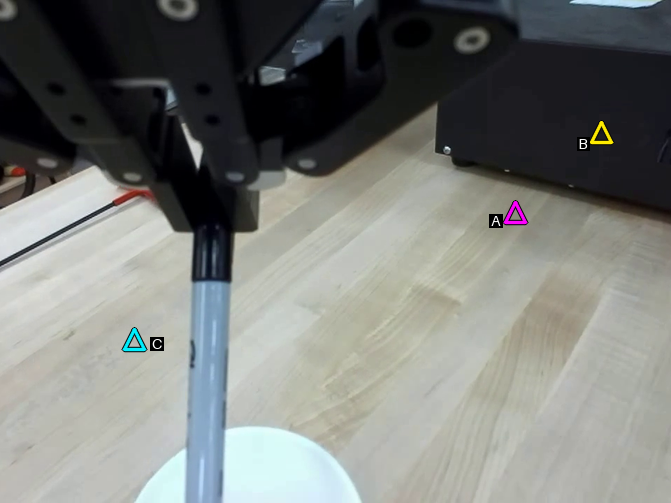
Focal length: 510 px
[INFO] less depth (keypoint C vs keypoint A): keypoint C
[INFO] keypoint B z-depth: 0.477 metres
